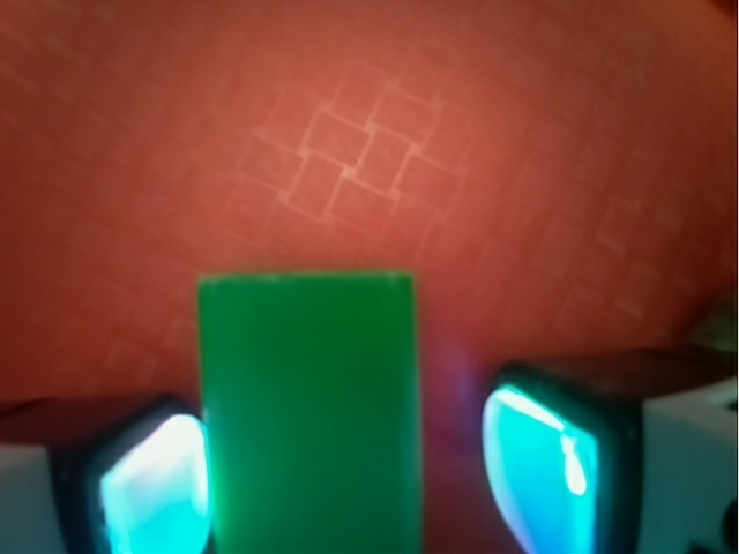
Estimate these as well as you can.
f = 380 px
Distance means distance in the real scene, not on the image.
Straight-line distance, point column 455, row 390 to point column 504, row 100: 53 millimeters.
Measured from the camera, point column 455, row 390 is 69 millimeters away.
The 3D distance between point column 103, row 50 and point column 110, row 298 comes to 47 millimeters.
